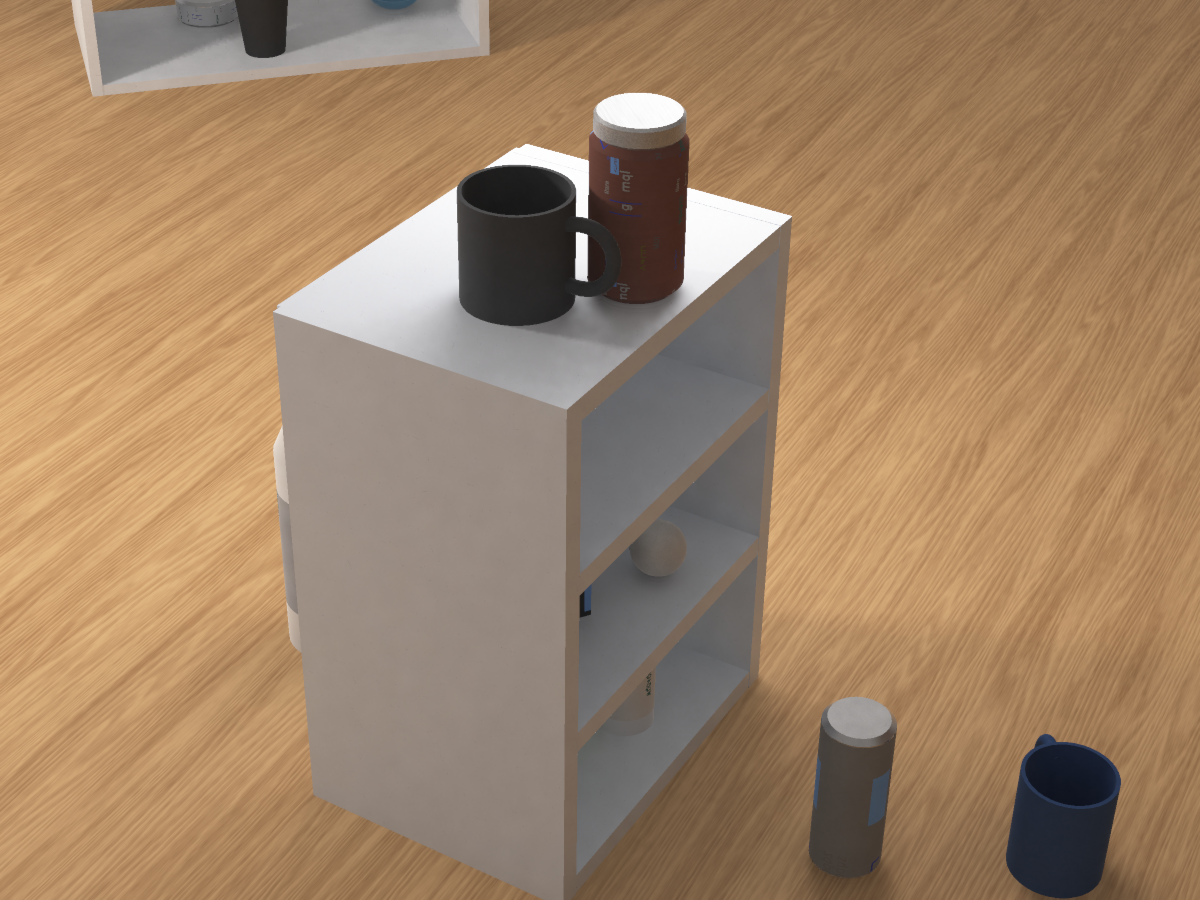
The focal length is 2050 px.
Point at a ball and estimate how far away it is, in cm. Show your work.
Location: (659, 549)
Endpoints: (641, 569), (680, 530)
Size in the image = sqrt((680 - 641)^2 + (569 - 530)^2) = 55 px
Actual size ≈ 4.2 cm
Distance = focal length * actual size / size in the image = 2050 * 4.2 / 55 = 156.5 cm
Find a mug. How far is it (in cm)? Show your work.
Location: (1059, 832)
Endpoints: (1014, 808), (1111, 828)
Size in the image = sqrt((1111 - 1014)^2 + (828 - 808)^2) = 99 px
Actual size ≈ 6.8 cm
Distance = focal length * actual size / size in the image = 2050 * 6.8 / 99 = 140.8 cm
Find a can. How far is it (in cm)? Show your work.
Location: (852, 786)
Endpoints: (815, 783), (888, 791)
Size in the image = sqrt((888 - 815)^2 + (791 - 783)^2) = 73 px
Actual size ≈ 5.1 cm
Distance = focal length * actual size / size in the image = 2050 * 5.1 / 73 = 143.2 cm
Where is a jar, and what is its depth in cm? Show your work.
Location: (639, 193)
Endpoints: (635, 303), (640, 93)
Size in the image = sqrt((640 - 635)^2 + (303 - 93)^2) = 210 px
Actual size ≈ 13.4 cm
Distance = focal length * actual size / size in the image = 2050 * 13.4 / 210 = 130.8 cm
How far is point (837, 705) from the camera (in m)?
1.446
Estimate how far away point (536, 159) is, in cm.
152.3
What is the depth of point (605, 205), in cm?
130.4
